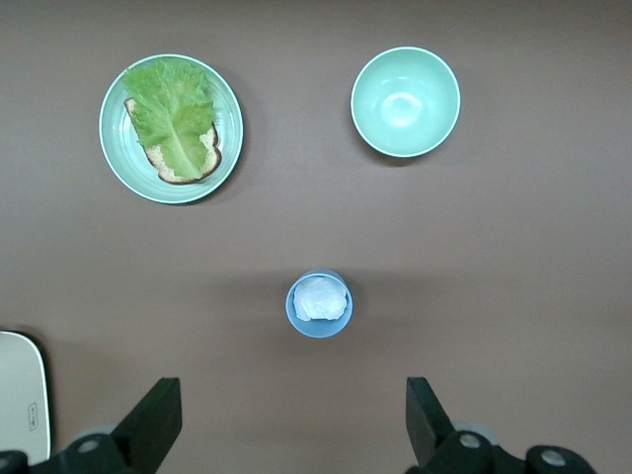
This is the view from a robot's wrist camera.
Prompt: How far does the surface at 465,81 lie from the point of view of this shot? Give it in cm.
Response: about 51.7 cm

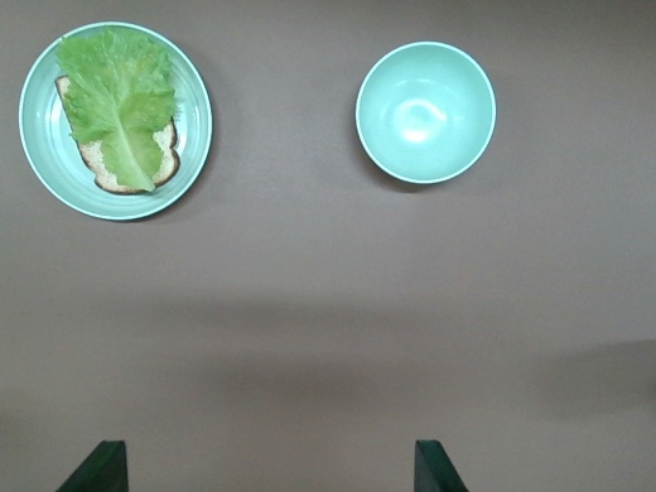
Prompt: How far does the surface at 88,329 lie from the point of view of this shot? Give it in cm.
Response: about 53.1 cm

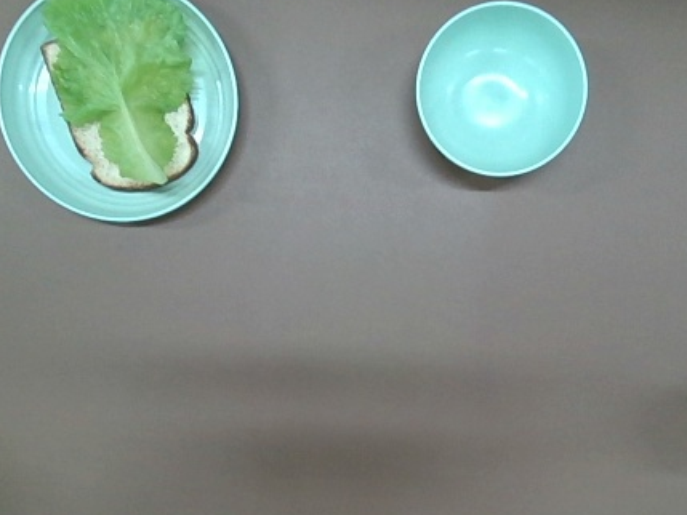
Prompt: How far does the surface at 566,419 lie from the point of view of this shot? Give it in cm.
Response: about 55.3 cm

